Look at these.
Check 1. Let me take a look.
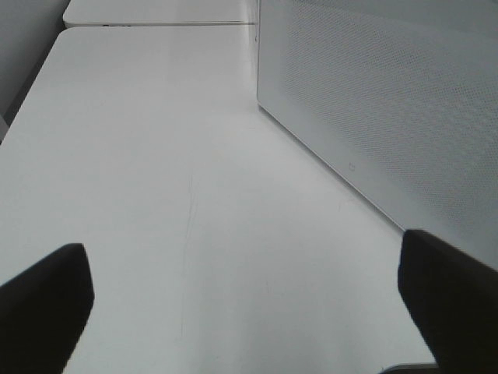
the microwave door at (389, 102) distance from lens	34.6 cm
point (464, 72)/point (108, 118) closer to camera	point (464, 72)
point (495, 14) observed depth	24.5 cm
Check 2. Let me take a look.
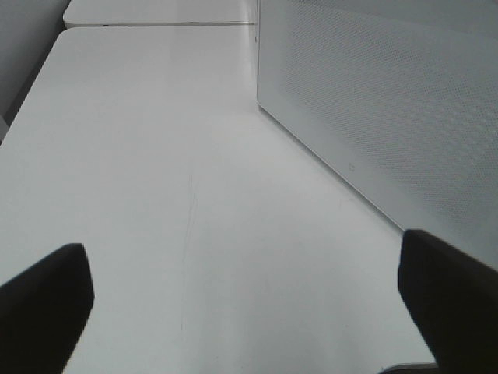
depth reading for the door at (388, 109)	35.0 cm
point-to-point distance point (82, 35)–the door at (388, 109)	55.7 cm
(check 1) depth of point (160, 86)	57.9 cm
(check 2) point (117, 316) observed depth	35.6 cm
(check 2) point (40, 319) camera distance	9.3 cm
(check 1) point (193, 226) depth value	41.7 cm
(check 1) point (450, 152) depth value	31.6 cm
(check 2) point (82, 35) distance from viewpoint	67.5 cm
